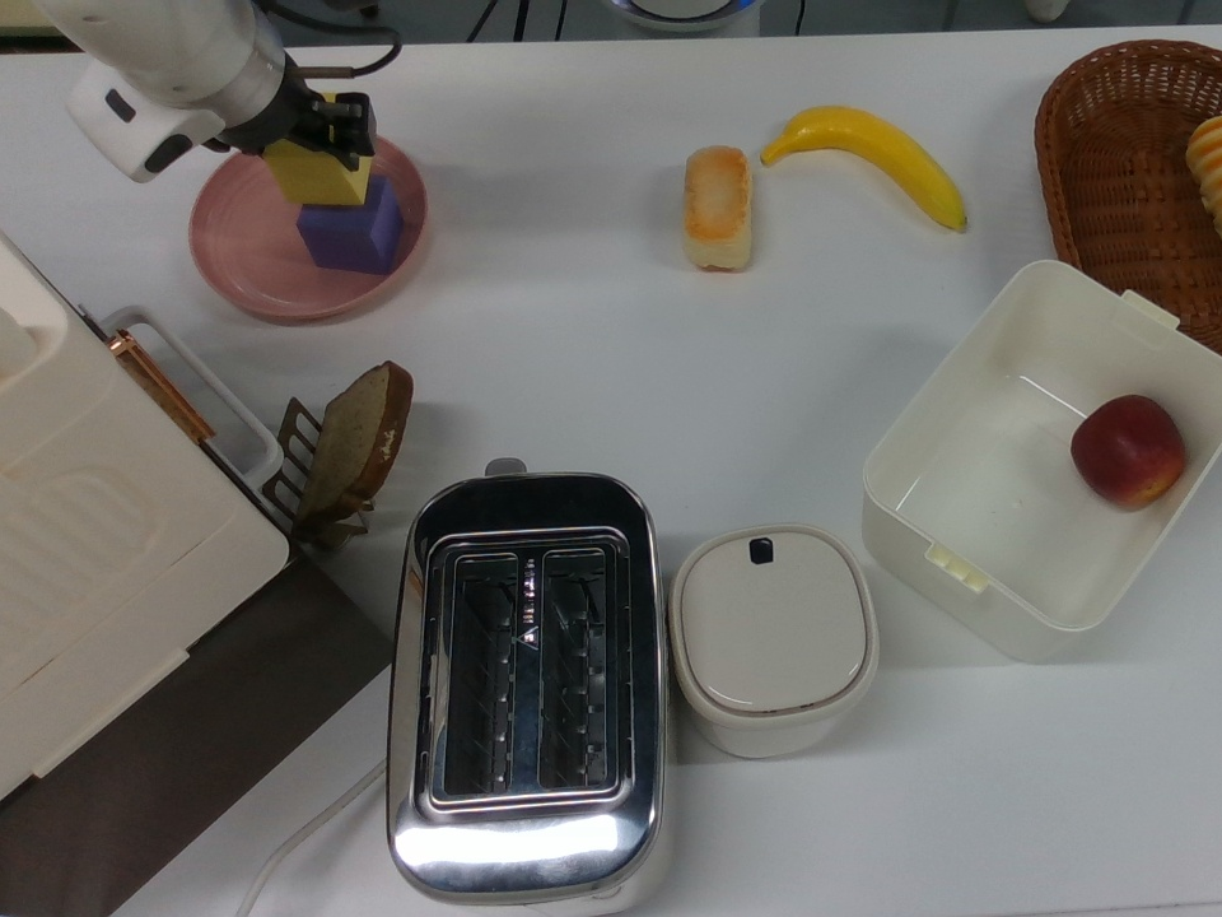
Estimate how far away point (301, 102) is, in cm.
76.0
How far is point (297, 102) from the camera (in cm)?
75.5
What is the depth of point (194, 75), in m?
0.64
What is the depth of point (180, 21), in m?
0.59
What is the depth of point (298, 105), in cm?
75.5
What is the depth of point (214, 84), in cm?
65.6
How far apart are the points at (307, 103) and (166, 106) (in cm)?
11.3
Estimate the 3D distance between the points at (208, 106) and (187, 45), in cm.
6.7
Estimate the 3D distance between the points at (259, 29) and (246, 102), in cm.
4.4
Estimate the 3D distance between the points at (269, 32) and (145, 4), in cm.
12.6
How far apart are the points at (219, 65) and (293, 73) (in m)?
0.10
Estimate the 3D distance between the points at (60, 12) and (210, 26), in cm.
7.6
